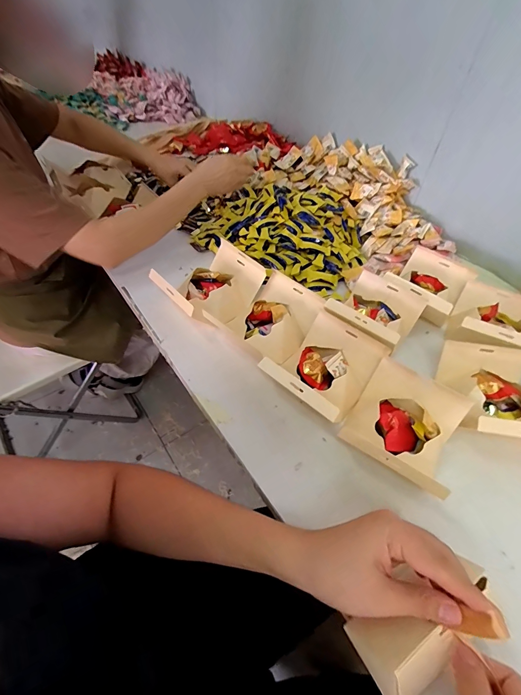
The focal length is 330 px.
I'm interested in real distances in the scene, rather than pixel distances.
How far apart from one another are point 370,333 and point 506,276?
42.0 cm

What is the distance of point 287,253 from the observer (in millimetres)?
710

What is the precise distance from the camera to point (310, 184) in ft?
2.953

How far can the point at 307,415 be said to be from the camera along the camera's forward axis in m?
0.488

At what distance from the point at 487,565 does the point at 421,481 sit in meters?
0.125

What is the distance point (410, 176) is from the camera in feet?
2.591

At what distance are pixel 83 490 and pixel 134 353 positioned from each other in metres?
0.806

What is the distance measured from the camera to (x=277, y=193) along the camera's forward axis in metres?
0.779

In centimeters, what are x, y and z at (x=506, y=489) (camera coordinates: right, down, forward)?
(32.3, 18.6, 43.8)

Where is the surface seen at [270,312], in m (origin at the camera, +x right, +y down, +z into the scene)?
(0.017, -0.058, 0.551)

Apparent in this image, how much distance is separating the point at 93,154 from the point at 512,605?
117.0cm

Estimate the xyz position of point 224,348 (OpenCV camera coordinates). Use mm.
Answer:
(-59, 1, 546)

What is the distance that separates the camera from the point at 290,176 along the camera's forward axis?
93.5 centimetres

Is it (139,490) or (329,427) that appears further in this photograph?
(329,427)

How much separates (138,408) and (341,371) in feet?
3.257

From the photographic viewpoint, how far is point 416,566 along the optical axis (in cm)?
27.3

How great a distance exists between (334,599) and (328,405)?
0.202m

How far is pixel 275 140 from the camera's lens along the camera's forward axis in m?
1.011

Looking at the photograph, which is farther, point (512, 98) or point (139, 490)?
point (512, 98)

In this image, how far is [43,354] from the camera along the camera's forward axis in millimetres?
880

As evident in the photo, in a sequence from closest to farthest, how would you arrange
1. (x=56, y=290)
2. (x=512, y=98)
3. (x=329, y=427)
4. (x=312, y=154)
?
(x=329, y=427) < (x=512, y=98) < (x=56, y=290) < (x=312, y=154)

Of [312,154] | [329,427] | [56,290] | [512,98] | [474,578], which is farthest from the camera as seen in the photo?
[312,154]
